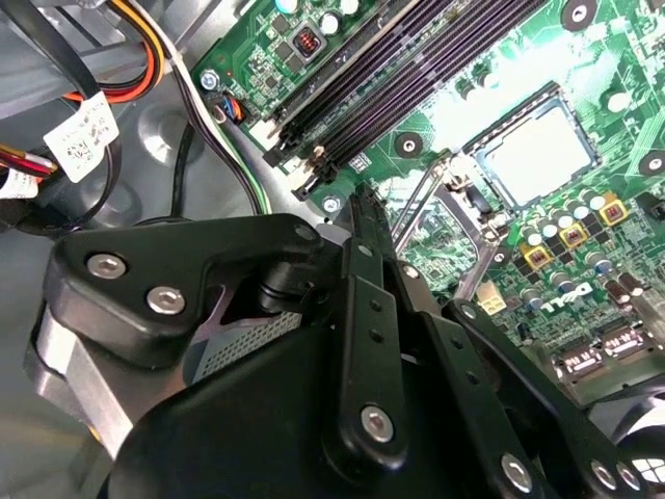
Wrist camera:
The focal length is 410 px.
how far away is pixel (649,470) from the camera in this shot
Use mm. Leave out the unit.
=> 162
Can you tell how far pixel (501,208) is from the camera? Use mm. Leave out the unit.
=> 189
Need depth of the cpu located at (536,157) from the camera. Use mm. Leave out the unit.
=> 169
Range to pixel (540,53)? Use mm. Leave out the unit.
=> 154
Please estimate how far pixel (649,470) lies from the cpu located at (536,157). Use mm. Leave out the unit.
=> 132
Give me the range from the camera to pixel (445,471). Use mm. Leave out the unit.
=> 69
